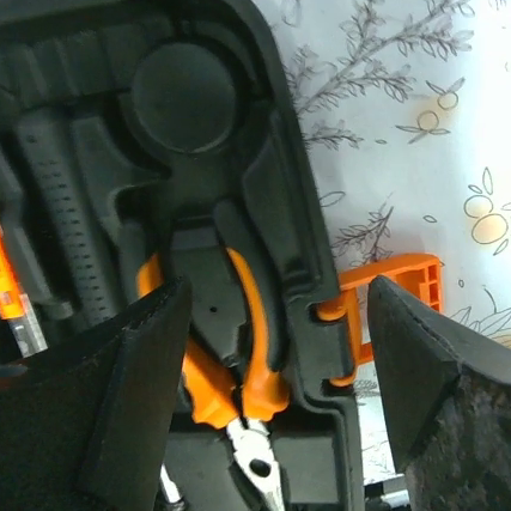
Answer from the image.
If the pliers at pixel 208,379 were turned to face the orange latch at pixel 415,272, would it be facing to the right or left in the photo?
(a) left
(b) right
b
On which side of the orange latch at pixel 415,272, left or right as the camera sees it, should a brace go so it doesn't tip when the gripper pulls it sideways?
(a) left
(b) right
a
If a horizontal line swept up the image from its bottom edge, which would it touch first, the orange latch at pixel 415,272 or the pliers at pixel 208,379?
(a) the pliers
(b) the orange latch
a
